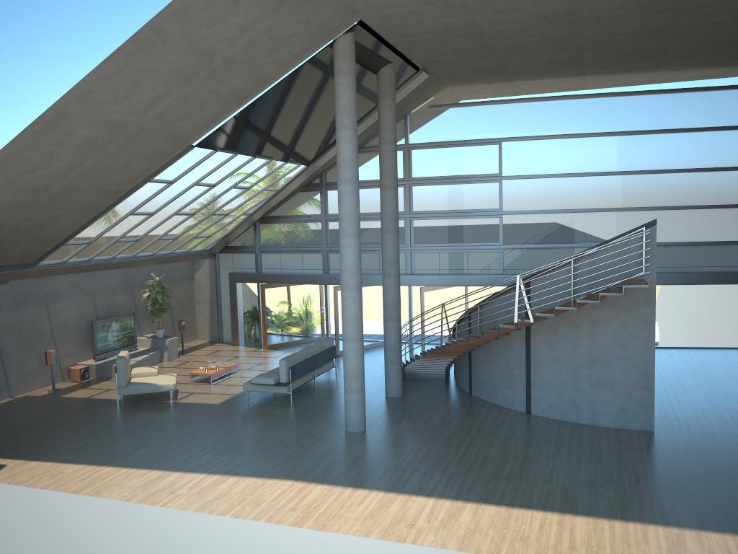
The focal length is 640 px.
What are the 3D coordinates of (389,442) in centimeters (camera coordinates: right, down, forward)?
(35, 280, 1082)

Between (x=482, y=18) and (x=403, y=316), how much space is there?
50.6 feet

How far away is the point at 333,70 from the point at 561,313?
19.8ft

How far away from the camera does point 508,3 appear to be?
10.2m

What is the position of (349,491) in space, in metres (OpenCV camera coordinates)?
(-0.28, 2.98, 8.89)

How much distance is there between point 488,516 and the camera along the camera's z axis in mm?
8045

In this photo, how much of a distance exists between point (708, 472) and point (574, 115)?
960 cm

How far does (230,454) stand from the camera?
413 inches

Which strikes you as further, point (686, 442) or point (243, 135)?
point (243, 135)

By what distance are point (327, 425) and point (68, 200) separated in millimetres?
6239

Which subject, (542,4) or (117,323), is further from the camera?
(117,323)

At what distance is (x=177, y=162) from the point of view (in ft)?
40.4

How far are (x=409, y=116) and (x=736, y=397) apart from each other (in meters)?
10.1

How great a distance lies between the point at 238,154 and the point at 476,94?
7.40 metres

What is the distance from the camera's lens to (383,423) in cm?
1183

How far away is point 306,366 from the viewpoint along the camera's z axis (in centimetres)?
1409

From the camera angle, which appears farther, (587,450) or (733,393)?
(733,393)

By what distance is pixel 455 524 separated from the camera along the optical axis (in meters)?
7.84

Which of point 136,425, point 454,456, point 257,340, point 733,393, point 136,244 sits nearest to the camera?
point 454,456

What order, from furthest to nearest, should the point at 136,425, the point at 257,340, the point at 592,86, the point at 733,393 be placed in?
the point at 257,340 > the point at 592,86 > the point at 733,393 > the point at 136,425

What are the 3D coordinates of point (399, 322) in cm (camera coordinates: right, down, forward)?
(65, 95, 1354)

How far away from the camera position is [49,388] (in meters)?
15.2

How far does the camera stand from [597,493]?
8.62 m
